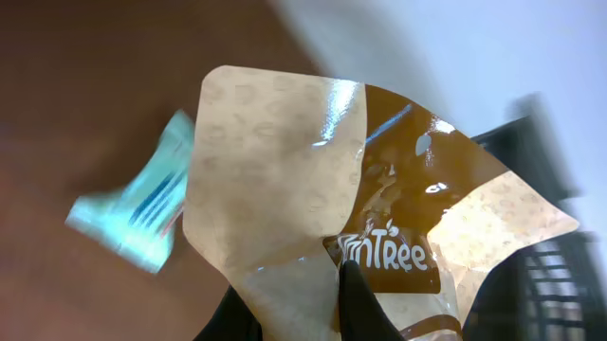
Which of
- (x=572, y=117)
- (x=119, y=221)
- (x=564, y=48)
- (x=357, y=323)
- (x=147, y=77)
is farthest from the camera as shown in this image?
(x=572, y=117)

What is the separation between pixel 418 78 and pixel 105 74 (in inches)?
16.61

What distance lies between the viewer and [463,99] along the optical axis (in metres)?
0.479

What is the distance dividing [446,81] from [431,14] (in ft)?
0.344

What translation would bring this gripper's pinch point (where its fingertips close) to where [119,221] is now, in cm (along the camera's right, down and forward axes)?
(-16.7, 1.2, 18.2)

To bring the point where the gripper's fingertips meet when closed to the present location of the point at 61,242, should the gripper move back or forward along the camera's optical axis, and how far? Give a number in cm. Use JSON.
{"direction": "forward", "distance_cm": 15.2}

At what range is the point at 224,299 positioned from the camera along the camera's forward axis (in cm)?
7.0

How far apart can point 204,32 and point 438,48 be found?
1.062 feet

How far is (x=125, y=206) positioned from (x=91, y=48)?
154 millimetres

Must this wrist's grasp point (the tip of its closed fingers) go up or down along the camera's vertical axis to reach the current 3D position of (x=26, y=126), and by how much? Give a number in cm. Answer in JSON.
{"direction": "up", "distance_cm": 7.0}

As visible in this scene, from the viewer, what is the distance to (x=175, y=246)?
1.013ft

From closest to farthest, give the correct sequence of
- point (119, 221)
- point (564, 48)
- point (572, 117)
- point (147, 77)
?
point (119, 221) → point (147, 77) → point (564, 48) → point (572, 117)

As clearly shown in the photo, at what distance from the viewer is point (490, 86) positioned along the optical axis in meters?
0.448

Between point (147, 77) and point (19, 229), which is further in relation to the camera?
point (147, 77)

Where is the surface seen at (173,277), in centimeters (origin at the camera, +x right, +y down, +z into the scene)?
(-13.0, 10.4, 30.2)

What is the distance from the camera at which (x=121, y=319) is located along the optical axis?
265mm

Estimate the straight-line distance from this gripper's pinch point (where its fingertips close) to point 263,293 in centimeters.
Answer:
2.5

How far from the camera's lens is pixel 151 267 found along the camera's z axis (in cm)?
29.0

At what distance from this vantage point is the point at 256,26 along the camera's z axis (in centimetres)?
44.5

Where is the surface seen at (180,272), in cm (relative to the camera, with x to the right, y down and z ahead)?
(-12.4, 10.1, 30.7)

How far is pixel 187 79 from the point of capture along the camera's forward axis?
353 millimetres

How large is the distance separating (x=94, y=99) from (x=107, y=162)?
0.196 feet

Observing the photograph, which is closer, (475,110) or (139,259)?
(139,259)

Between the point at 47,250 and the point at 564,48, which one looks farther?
the point at 564,48

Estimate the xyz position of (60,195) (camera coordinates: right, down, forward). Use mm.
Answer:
(-203, 20, 253)

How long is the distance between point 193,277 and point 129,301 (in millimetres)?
60

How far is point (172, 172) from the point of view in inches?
12.07
